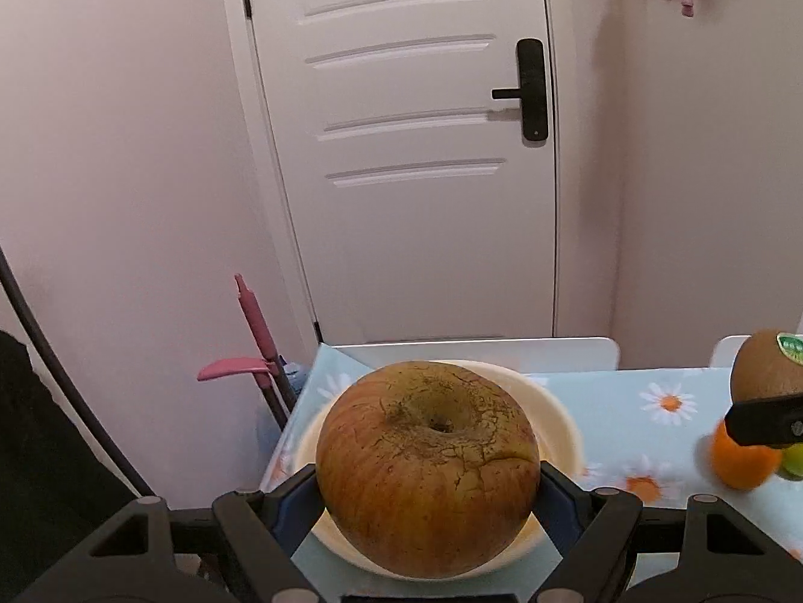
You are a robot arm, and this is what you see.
the apple at (428, 464) span across (centimeters)	6.3
the light blue daisy cloth vs the small orange fruit at (740, 467) farther	light blue daisy cloth
3D distance between the small orange fruit at (740, 467) and the apple at (428, 464) (centimeters)	26.7
the apple at (428, 464) camera distance (centimeters)	11.2
